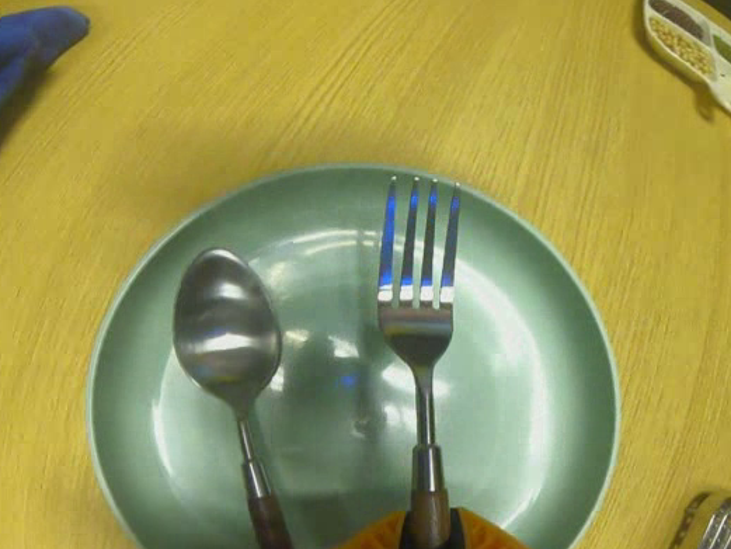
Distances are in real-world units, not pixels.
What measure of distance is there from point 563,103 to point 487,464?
23.8 centimetres

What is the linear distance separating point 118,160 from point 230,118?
0.200ft

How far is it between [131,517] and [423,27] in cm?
32.2

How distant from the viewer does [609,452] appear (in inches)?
5.82

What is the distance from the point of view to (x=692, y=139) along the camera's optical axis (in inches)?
10.15

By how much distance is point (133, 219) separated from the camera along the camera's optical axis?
0.186 metres

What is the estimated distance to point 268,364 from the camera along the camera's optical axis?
0.140 m

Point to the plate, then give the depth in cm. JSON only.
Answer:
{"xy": [148, 431], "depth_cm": 14.9}

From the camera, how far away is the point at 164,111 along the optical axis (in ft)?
0.671

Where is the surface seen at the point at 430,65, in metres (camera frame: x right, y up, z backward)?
(0.031, 0.141, -0.235)

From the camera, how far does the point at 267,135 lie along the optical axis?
0.679 feet

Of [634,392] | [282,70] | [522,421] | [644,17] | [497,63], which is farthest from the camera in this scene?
[644,17]

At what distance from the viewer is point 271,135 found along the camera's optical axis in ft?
0.680

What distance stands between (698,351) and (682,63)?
0.271 meters

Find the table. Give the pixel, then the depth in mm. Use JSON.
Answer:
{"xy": [512, 96], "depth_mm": 237}

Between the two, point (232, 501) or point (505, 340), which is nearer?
point (232, 501)

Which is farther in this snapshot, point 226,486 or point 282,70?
point 282,70

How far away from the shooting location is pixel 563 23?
10.62 inches

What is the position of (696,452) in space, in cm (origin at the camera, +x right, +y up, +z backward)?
(18.8, -11.4, -18.9)
